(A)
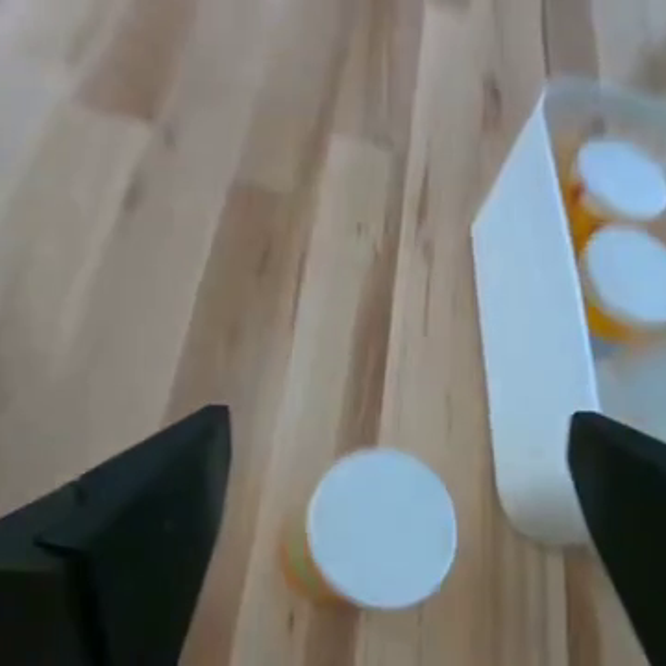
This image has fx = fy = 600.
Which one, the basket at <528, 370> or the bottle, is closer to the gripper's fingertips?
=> bottle
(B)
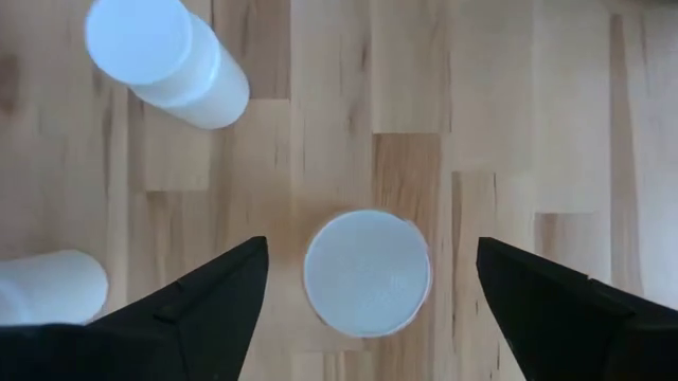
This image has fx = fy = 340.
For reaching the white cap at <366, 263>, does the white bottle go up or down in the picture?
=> down
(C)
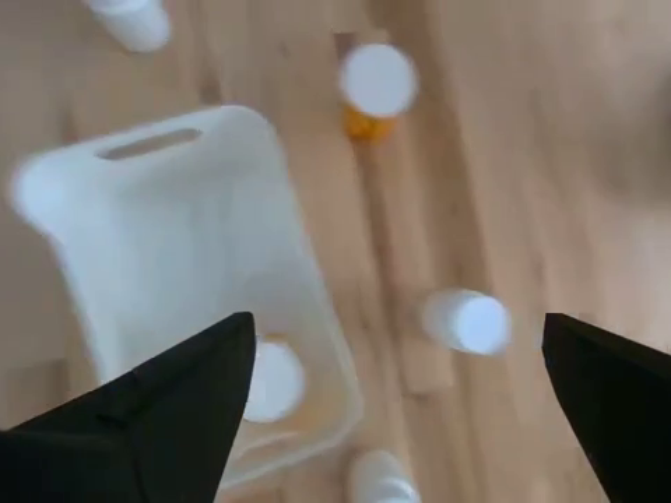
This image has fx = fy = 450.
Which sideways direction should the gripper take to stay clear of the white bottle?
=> left
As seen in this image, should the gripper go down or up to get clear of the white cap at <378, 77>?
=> down
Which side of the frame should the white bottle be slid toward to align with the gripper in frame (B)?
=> right
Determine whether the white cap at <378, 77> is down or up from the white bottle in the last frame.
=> up
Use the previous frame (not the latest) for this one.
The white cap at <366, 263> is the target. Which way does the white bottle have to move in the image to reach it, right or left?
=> right
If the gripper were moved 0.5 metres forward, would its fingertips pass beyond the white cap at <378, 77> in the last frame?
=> Yes
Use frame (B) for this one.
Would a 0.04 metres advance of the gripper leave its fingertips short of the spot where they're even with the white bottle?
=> No
